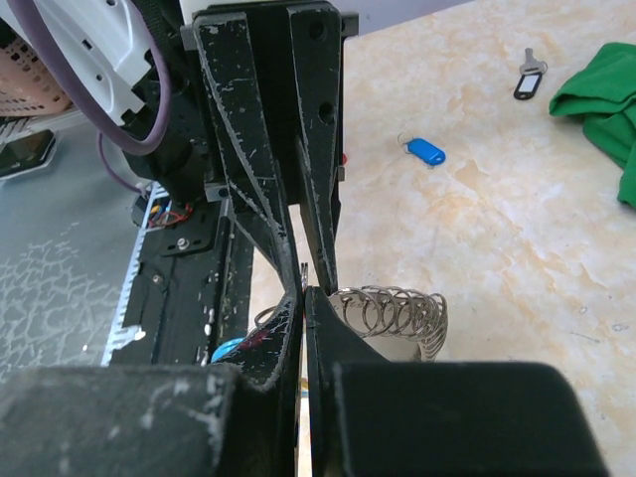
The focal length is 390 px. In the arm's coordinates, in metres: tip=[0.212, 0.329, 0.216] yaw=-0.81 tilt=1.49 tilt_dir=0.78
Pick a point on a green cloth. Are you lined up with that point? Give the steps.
Green cloth: pixel (599, 93)
Spot straight below the gripper: (381, 407)
Error right in the image: about 0.232 m
Error up in the image: about 0.241 m
Image right, in the arm's axes = (cos(yaw), sin(yaw)) = (cos(-0.81), sin(-0.81)) = (0.689, -0.724)
Image up, in the arm's axes = (-sin(yaw), cos(yaw)) = (0.724, 0.689)
Move = error right * image right + error up * image up = 0.232 * (0.689, -0.724) + 0.241 * (0.724, 0.689) = (0.334, -0.002) m
Target = tip + move = (0.212, 0.329) + (0.334, -0.002) = (0.546, 0.327) m
Distance to move = sqrt(0.334^2 + (-0.002)^2) = 0.334 m
Lined up (within 0.02 m)? 0.334 >= 0.02, so no
